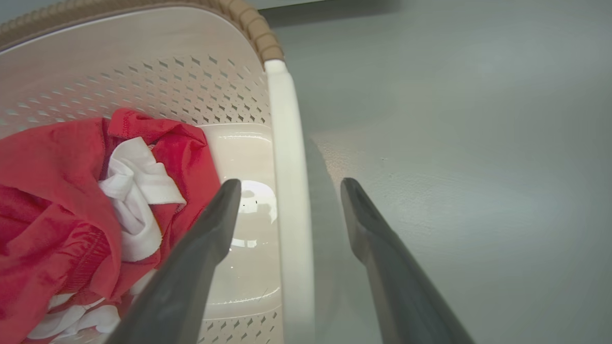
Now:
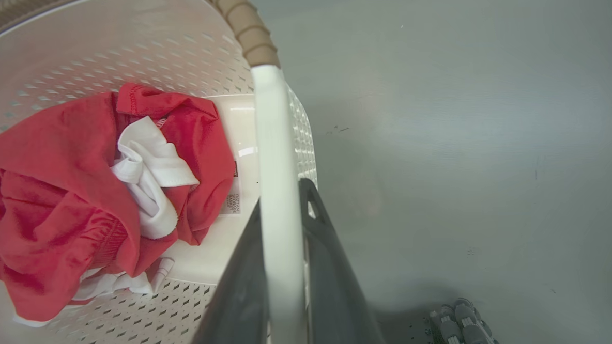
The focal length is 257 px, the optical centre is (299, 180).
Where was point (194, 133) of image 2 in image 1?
moved
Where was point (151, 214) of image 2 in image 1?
moved
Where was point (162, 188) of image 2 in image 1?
moved
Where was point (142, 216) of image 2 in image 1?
moved
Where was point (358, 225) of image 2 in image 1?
out of view
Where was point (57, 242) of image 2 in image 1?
moved
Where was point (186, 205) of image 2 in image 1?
moved
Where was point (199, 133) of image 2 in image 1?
moved
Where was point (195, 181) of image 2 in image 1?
moved
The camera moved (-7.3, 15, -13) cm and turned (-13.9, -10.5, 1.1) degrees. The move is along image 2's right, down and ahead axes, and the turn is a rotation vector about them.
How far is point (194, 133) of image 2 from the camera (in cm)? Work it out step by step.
In image 1: it moved, so can't triangulate
Estimated depth ≈ 22.2 cm
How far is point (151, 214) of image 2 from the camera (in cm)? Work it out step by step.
In image 1: it moved, so can't triangulate
Estimated depth ≈ 18.8 cm
